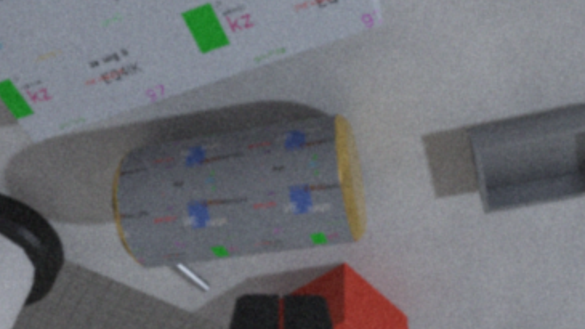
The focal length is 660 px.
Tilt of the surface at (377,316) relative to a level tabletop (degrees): 90
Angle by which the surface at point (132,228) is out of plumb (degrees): 69
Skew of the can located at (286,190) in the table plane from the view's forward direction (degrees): 72
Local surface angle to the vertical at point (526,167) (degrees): 90
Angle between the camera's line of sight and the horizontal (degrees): 53
